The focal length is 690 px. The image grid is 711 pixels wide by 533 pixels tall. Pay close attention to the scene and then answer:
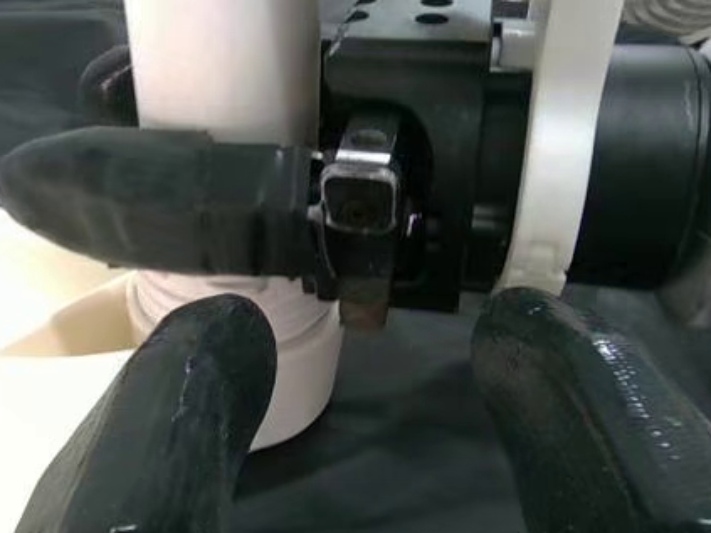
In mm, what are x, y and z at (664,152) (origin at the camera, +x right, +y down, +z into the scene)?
(50, -18, 114)

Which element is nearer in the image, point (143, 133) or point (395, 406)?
point (143, 133)

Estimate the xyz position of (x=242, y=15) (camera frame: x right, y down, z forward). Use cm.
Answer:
(-1.9, -4.2, 11.5)

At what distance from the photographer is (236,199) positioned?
0.11 m

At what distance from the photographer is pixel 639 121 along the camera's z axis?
114 mm

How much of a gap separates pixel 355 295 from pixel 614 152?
0.159 feet

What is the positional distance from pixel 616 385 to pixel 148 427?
0.04m

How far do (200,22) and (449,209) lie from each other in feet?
0.17

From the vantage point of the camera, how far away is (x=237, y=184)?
0.11 m

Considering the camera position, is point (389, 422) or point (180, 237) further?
point (389, 422)

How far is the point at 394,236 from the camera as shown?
0.11 metres

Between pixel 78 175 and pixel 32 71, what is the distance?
10.97 inches

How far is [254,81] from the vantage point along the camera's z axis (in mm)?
120

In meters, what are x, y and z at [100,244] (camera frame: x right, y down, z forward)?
(-0.045, -0.004, 0.119)

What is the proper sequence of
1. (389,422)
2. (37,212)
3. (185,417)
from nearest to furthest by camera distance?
(185,417), (37,212), (389,422)

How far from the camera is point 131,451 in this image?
5.9cm

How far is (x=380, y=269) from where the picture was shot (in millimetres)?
115

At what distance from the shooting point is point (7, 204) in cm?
12.0

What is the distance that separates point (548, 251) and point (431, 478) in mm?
90

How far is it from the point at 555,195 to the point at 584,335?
0.125ft

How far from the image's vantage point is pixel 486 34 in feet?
0.38

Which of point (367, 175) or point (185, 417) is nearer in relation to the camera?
point (185, 417)

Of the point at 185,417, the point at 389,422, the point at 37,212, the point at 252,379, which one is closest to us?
the point at 185,417
